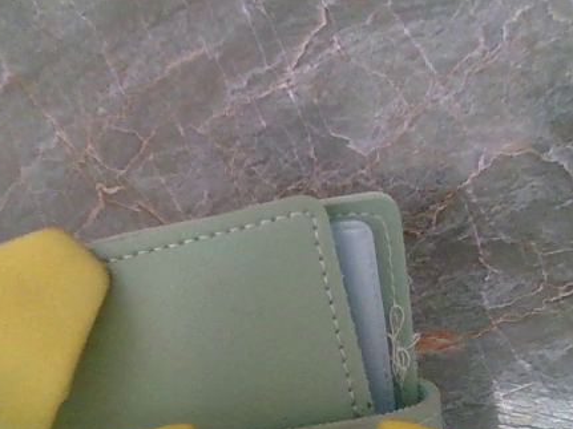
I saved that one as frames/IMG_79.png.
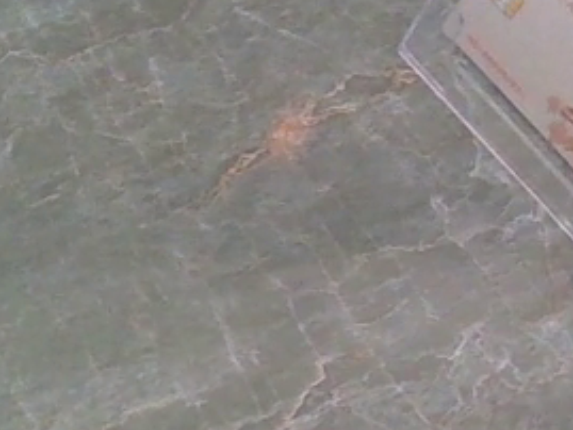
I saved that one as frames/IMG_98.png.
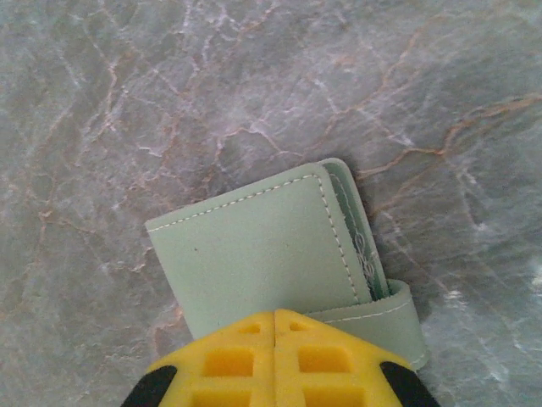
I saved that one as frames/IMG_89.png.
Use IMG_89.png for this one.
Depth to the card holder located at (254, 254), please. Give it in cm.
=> That's 10.1 cm.
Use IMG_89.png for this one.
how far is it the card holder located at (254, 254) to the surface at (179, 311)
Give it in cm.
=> ~7.5 cm
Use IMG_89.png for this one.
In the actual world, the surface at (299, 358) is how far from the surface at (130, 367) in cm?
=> Close to 15.9 cm.
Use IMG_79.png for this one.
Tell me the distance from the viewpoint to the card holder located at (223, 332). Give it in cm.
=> Roughly 9.9 cm from the viewpoint.
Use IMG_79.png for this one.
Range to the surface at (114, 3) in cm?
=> 18.0 cm from the camera.
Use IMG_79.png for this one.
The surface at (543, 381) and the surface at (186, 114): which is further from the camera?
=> That would be the surface at (186, 114).
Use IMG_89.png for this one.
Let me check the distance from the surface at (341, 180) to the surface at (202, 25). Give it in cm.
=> 7.1 cm
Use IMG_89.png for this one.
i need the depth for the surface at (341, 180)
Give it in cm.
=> I'd say 9.9 cm.
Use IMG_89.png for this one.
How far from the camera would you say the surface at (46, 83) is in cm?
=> Roughly 15.7 cm from the viewpoint.
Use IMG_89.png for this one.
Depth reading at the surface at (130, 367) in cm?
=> The depth is 18.7 cm.
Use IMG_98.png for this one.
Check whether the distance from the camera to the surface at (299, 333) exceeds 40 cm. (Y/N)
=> N
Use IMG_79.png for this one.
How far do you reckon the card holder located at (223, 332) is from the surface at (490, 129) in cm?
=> I'd say 8.2 cm.
